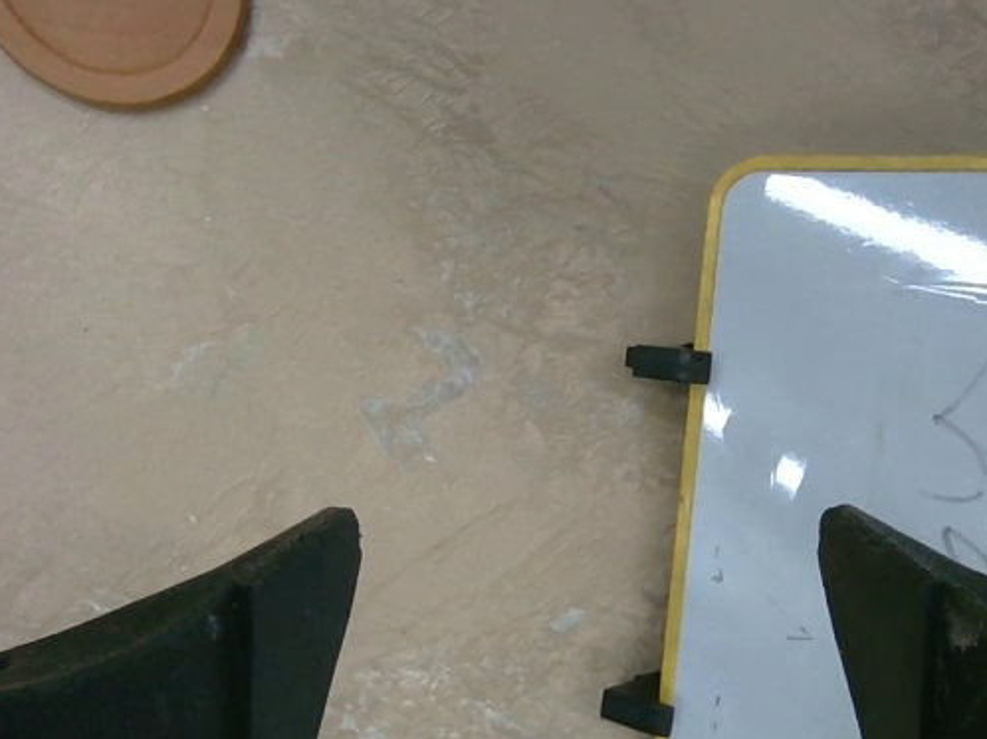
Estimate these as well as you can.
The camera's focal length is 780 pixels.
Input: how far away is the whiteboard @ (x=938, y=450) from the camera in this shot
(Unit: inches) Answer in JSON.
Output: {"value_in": 11.3}
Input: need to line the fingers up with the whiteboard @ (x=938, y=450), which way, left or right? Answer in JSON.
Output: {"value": "right"}
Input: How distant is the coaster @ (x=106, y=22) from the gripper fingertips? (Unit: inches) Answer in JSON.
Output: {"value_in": 10.6}
